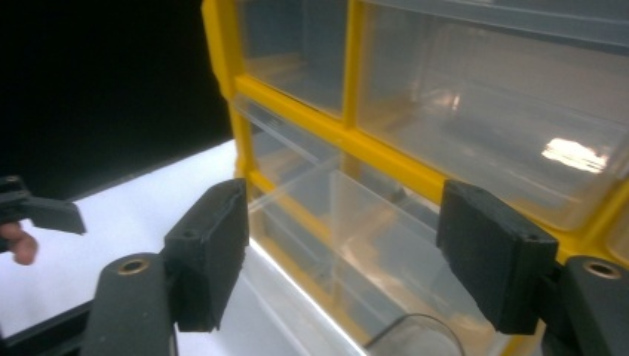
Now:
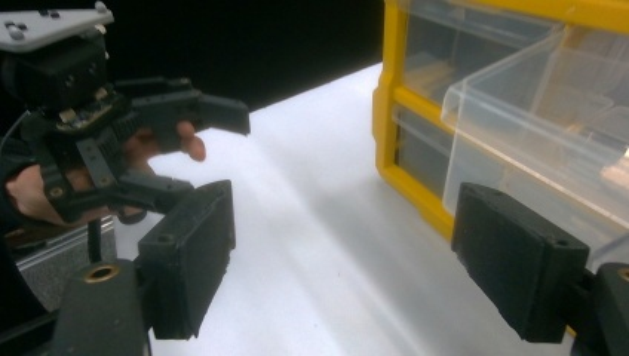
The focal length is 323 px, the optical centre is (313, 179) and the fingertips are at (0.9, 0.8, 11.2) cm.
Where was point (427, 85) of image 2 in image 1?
[278, 169]
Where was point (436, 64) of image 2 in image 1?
[284, 150]
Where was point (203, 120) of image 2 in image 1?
[32, 221]
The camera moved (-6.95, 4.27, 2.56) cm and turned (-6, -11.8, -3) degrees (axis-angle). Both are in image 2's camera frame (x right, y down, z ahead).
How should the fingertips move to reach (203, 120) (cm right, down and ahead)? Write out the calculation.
In image 1: (32, 221)
Lens distortion: small
Without the rotation = (32, 221) rotated by (6, 11.8, 3) degrees = (133, 172)
Shift in x = 133 - 203 = -70 px
Pixels from centre = 133 - 313 = -180 px
Depth = (focal length * move right - pixels from centre * move ahead) / shift = (323 * (-6.95) - (-180) * 2.56) / (-70) = (-2244.85 - (-460.8)) / (-70) = -1784.05 / (-70) = 25.5 cm
Right of the camera = (x - centre x) * depth / focal length = (203 - 313) * 25.5 / 323 = -8.7 cm
Down from the camera = (y - centre y) * depth / focal length = (120 - 179) * 25.5 / 323 = -4.7 cm
Offset = (right, down, depth) - fingertips = (-8.7, -4.7, 25.5) - (0.9, 0.8, 11.2) = (-9.6, -5.5, 14.3) cm
Is that point where the fingertips would close? no
